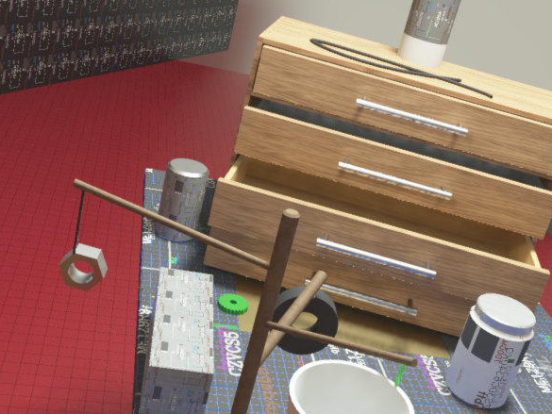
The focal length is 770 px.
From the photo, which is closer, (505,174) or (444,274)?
(444,274)

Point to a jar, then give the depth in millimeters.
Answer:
(490, 351), 971 millimeters

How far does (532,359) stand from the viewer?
3.791 feet

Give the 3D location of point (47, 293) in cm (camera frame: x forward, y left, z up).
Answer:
(252.5, 73.5, -28.0)

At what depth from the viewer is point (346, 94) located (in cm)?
115.3

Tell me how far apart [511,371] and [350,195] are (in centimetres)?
43.0

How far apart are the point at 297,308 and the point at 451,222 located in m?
0.63

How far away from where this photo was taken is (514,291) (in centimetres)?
106.6

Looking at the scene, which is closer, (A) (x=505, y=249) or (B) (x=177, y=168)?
(B) (x=177, y=168)

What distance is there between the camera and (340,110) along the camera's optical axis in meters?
1.16

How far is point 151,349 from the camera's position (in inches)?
33.25

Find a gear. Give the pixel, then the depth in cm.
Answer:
(232, 304), 109.1 cm

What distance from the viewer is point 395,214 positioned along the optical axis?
1297 mm

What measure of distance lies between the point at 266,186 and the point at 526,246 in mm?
432

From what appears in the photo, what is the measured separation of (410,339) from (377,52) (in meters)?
0.48

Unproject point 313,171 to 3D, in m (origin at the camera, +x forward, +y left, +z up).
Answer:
(1.149, -0.057, 0.054)

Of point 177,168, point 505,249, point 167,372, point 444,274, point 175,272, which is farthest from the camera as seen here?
point 505,249

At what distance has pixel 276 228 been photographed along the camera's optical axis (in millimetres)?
1091

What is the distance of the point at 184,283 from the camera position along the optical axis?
984 millimetres
